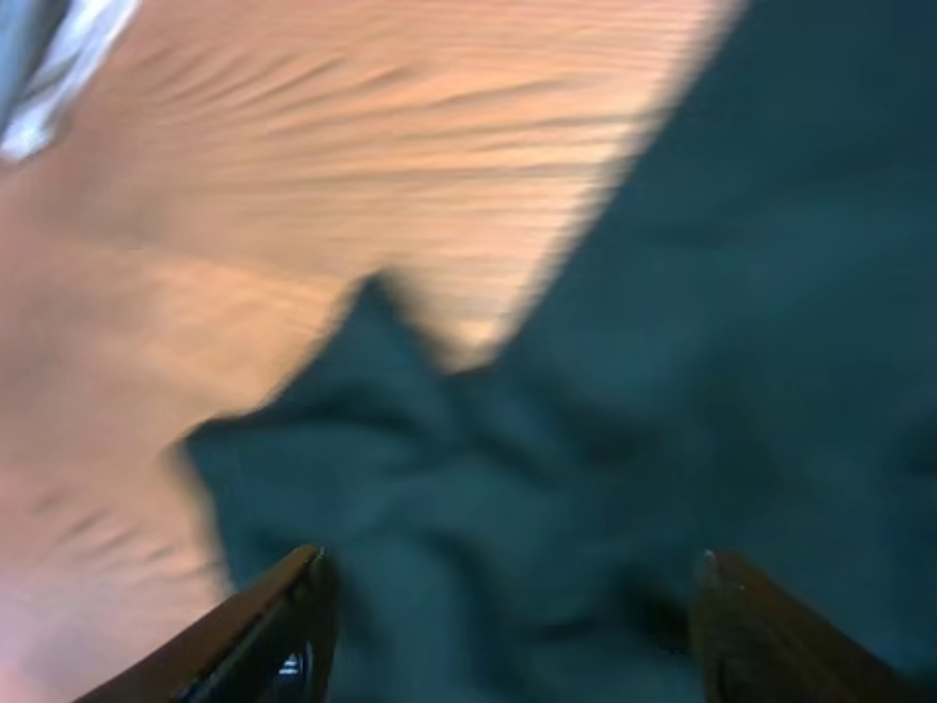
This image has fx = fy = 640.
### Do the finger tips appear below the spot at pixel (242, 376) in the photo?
yes

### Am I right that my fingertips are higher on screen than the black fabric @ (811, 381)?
no

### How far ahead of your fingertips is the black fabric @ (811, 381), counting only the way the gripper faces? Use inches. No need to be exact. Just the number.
6

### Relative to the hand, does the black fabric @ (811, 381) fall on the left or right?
right

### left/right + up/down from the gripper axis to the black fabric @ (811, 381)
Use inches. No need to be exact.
right by 5 / down by 2

